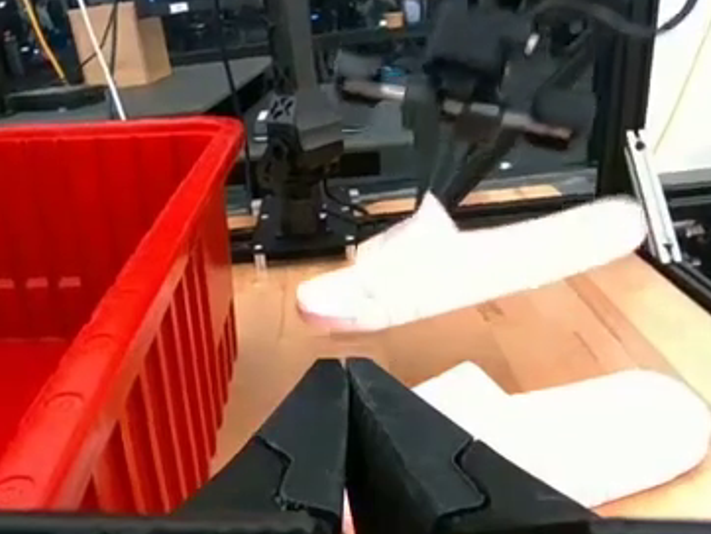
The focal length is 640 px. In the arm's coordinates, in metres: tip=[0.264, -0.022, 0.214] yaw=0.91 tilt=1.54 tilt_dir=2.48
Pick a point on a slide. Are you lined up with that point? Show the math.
Slide: at (476, 258)
Spot straight below the gripper: below the picture
Gap right in the picture ≈ 0.109 m
Gap up in the picture ≈ 0.309 m
Picture right, in the arm's axes = (cos(yaw), sin(yaw)) = (cos(0.91), sin(0.91)) = (0.614, 0.790)
Picture up, in the arm's axes = (-sin(yaw), cos(yaw)) = (-0.790, 0.614)
Move = gap right × picture right + gap up × picture up = 0.109 × (0.614, 0.790) + 0.309 × (-0.790, 0.614) = (-0.177, 0.276) m
Target = tip + move = (0.264, -0.022) + (-0.177, 0.276) = (0.087, 0.254) m
Distance to move = √((-0.177)² + 0.276²) = 0.328 m
Lined up (within 0.02 m)? 0.328 ≥ 0.02, so no
